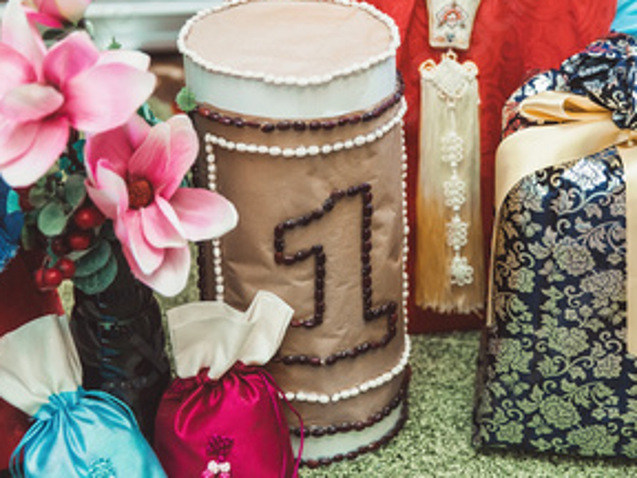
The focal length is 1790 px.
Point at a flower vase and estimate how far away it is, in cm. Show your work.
Position in the image: (122, 341)
Edge pixels: (105, 235), (149, 439)
Size in pixels = √((149 − 105)² + (439 − 235)²) = 209 px
Physical size ≈ 12.6 cm
Distance = focal length × physical size ÷ size in pixels = 1790 × 12.6 ÷ 209 = 107.9 cm
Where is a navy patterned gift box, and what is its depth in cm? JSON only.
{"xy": [615, 253], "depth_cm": 109.8}
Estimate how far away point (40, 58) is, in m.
0.952
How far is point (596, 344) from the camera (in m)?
1.117
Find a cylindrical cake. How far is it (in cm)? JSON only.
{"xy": [312, 198], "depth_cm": 108.6}
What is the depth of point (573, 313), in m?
1.111
